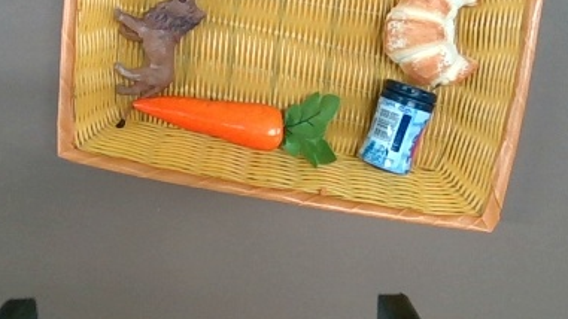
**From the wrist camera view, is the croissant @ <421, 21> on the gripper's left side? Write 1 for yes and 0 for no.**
0

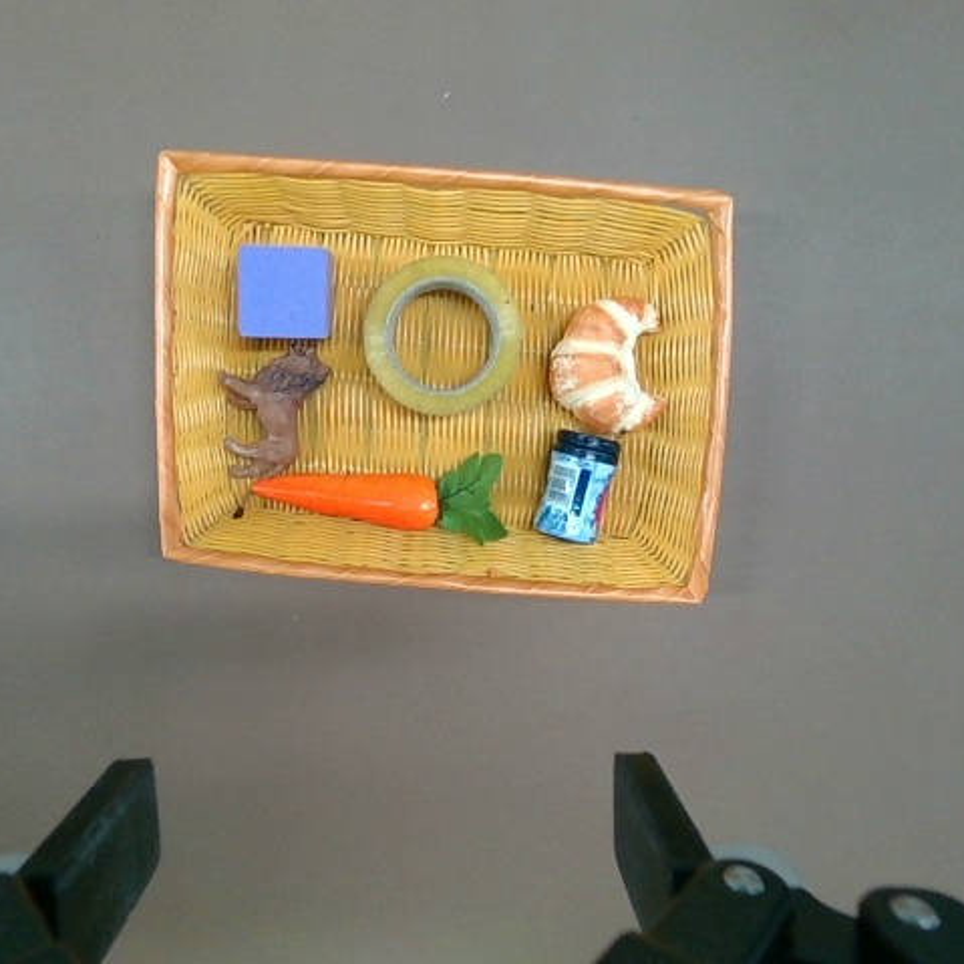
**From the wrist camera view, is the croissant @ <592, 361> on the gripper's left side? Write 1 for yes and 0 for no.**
0

